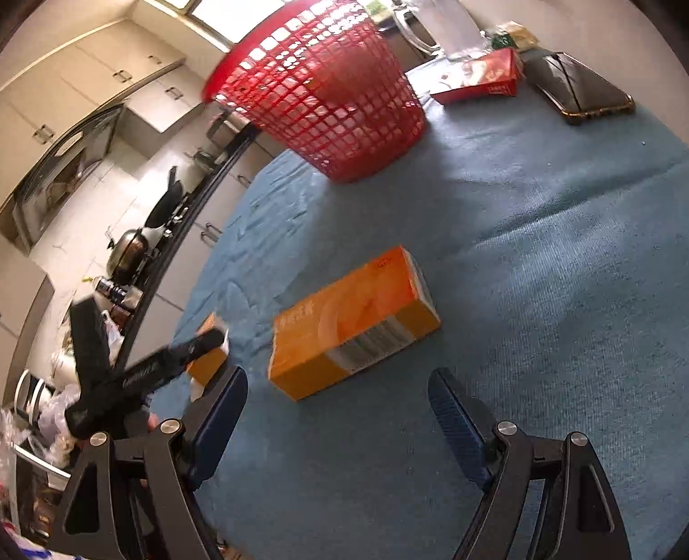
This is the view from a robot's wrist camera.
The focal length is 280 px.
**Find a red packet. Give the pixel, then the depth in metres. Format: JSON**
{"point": [482, 78], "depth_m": 0.210}

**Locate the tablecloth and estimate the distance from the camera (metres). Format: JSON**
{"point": [545, 263], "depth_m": 0.115}

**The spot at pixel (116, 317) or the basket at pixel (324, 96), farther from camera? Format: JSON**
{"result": "spot at pixel (116, 317)"}

